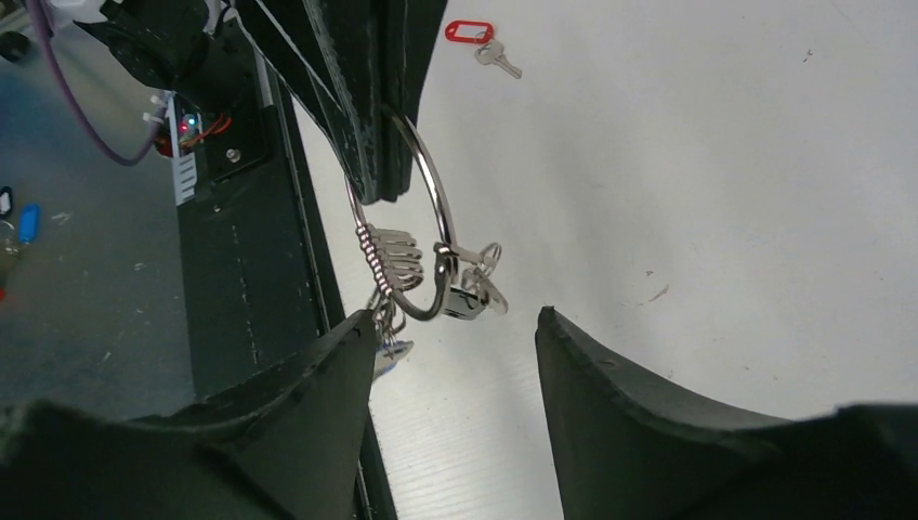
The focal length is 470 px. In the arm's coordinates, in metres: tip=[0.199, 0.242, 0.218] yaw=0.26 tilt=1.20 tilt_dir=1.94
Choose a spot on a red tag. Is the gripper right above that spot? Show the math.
Red tag: at (467, 31)
Where the gripper would land: (534, 371)
Gap right in the image ≈ -0.046 m
Gap up in the image ≈ 0.313 m
Image right, in the arm's axes = (cos(yaw), sin(yaw)) = (cos(0.26), sin(0.26)) = (0.966, 0.257)
Image up, in the arm's axes = (-sin(yaw), cos(yaw)) = (-0.257, 0.966)
Move = gap right * image right + gap up * image up = -0.046 * (0.966, 0.257) + 0.313 * (-0.257, 0.966) = (-0.125, 0.291) m
Target = tip + move = (0.199, 0.242) + (-0.125, 0.291) = (0.074, 0.533) m
Length of the move = sqrt((-0.125)^2 + 0.291^2) = 0.317 m
Lined up (within 0.02 m)? 0.317 >= 0.02, so no
